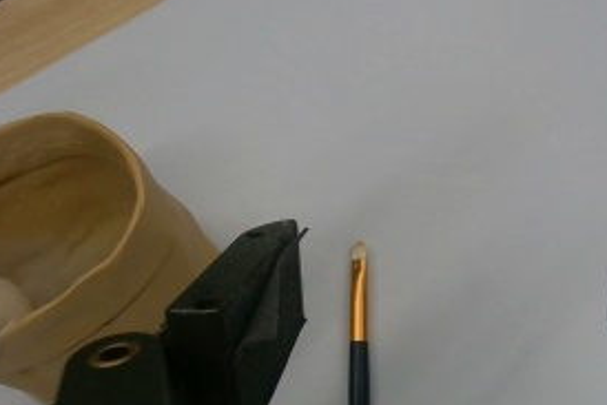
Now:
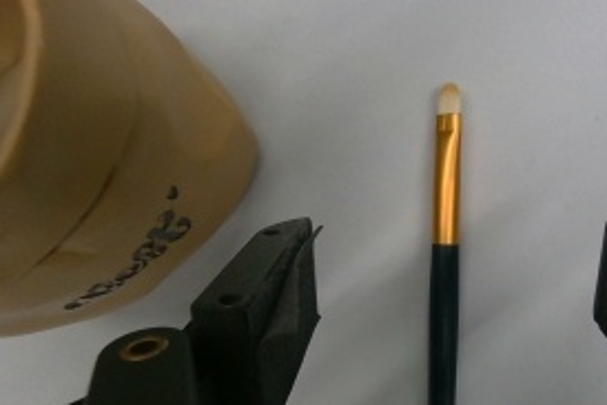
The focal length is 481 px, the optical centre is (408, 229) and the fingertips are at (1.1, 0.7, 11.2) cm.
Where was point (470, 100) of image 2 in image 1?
[372, 251]
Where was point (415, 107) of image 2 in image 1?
[338, 257]
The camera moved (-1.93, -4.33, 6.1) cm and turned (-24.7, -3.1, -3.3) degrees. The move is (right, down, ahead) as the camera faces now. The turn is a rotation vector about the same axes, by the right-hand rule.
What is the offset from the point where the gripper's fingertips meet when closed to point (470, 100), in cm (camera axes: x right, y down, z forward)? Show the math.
In image 1: (372, 251)
Lens distortion: small
Corrected for the turn = (372, 251) rotated by (24.7, 3.1, 3.3) degrees = (402, 33)
Parallax in x = 402 − 470 = -68 px
Pixels from centre = 402 − 408 = -6 px
Depth = (focal length × move right − pixels from centre × move ahead) ÷ parallax = (481 × (-1.93) − (-6) × 6.1) ÷ (-68) = (-928.33 − (-36.6)) ÷ (-68) = -891.73 ÷ (-68) = 13.1 cm
Right of the camera = (x − centre x) × depth ÷ focal length = (470 − 408) × 13.1 ÷ 481 = 1.7 cm
Down from the camera = (y − centre y) × depth ÷ focal length = (100 − 229) × 13.1 ÷ 481 = -3.5 cm
From the fingertips = (right, down, depth) − fingertips = (1.7, -3.5, 13.1) − (1.1, 0.7, 11.2) = (0.6, -4.2, 1.9) cm
Between the fingers? no
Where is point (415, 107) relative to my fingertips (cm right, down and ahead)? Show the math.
In image 1: (338, 257)
Lens distortion: small
Corrected for the turn = (338, 257) rotated by (24.7, 3.1, 3.3) degrees = (365, 38)
Parallax in y = 38 − 107 = -69 px
Pixels from centre = 38 − 229 = -191 px
Depth = (focal length × move down − pixels from centre × move ahead) ÷ parallax = (481 × (-4.33) − (-191) × 6.1) ÷ (-69) = (-2082.73 − (-1165.1)) ÷ (-69) = -917.63 ÷ (-69) = 13.3 cm
Right of the camera = (x − centre x) × depth ÷ focal length = (415 − 408) × 13.3 ÷ 481 = 0.2 cm
Down from the camera = (y − centre y) × depth ÷ focal length = (107 − 229) × 13.3 ÷ 481 = -3.4 cm
From the fingertips = (right, down, depth) − fingertips = (0.2, -3.4, 13.3) − (1.1, 0.7, 11.2) = (-0.9, -4.1, 2.1) cm
Between the fingers? no
